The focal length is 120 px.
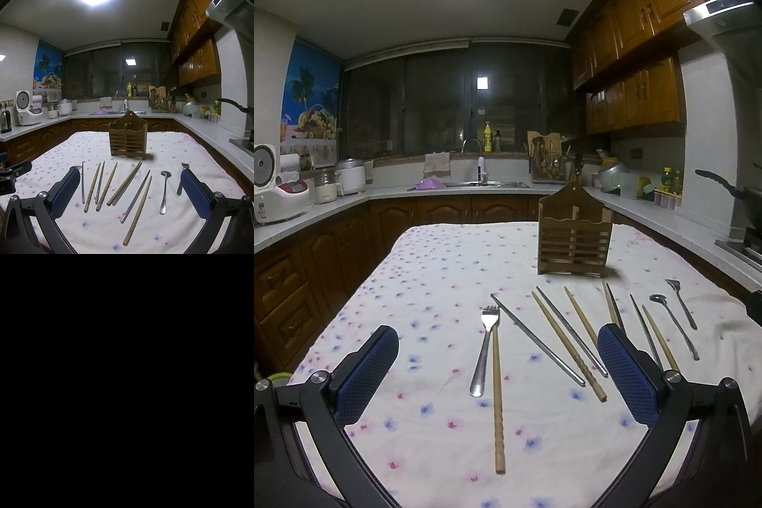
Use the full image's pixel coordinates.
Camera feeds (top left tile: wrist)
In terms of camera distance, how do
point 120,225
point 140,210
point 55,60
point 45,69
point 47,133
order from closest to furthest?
point 120,225, point 140,210, point 47,133, point 45,69, point 55,60

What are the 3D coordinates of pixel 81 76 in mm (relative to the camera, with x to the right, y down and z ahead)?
(-945, -1058, 2247)

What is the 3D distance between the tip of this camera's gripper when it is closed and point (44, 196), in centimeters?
9.2

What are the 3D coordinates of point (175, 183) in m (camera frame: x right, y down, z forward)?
(0.139, 0.159, 0.298)

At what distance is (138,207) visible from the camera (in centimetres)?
22.4

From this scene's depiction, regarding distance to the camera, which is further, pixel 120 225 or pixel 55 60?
pixel 55 60

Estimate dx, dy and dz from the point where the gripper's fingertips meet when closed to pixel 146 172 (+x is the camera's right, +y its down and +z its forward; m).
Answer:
(0.058, 0.102, 0.237)

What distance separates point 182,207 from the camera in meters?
0.206

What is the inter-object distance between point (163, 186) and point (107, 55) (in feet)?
8.129

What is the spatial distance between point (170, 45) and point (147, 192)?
2430mm

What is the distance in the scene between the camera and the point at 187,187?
8.5cm

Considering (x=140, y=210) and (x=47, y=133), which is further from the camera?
(x=47, y=133)

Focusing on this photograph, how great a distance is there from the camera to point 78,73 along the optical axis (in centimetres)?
224.1

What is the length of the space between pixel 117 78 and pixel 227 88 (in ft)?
6.125

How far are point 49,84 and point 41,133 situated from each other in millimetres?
1323

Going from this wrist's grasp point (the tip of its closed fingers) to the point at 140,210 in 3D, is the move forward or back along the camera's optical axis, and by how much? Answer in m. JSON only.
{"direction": "forward", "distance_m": 0.088}

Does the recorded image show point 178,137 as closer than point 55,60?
Yes

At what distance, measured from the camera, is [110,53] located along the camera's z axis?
208.9cm

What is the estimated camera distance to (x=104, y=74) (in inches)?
85.96

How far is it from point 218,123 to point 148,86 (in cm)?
148.9

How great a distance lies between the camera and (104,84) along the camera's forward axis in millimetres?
2213

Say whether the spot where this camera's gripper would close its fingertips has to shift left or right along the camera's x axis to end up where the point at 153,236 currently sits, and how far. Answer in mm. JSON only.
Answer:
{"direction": "right", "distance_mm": 42}

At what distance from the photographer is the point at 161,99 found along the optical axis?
177.4 centimetres

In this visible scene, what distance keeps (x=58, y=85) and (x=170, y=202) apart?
8.811ft

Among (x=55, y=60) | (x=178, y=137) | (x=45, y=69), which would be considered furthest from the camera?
(x=55, y=60)

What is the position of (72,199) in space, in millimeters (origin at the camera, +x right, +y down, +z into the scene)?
(-137, 178, 239)

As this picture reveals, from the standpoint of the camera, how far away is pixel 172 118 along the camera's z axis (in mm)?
1432
